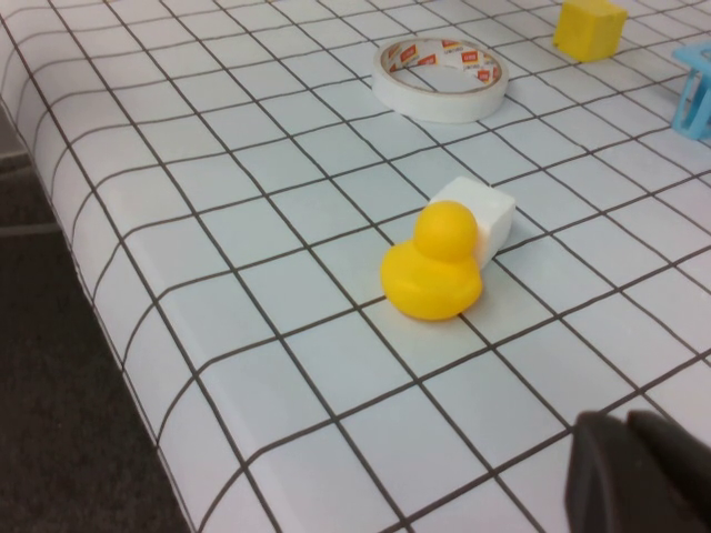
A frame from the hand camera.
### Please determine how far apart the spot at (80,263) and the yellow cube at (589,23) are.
About 39.8 cm apart.

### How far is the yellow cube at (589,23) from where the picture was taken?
50.3 cm, roughly.

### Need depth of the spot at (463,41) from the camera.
Estimated at 47.7 cm.

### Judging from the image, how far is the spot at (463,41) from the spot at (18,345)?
About 84.5 cm apart.

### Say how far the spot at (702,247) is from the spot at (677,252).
About 1.7 cm.

